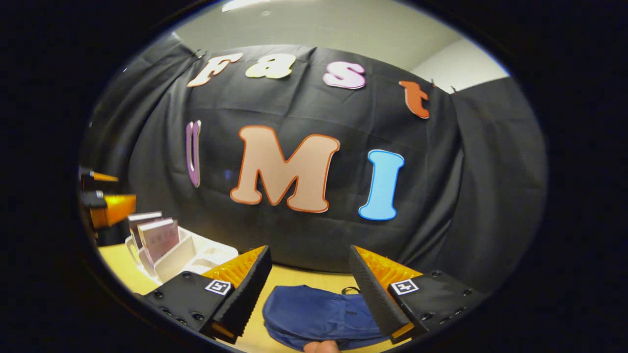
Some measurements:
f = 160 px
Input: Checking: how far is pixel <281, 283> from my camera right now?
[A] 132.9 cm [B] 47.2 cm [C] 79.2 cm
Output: [B] 47.2 cm
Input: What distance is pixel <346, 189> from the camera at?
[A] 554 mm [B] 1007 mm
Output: [A] 554 mm
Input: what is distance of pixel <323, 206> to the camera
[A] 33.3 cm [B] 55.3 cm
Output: [B] 55.3 cm
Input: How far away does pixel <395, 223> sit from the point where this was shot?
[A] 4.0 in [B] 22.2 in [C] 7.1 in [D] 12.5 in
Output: [B] 22.2 in
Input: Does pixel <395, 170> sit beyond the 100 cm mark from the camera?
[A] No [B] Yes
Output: [A] No
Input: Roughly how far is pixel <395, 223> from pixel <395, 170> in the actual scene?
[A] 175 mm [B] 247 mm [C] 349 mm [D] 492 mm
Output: [B] 247 mm
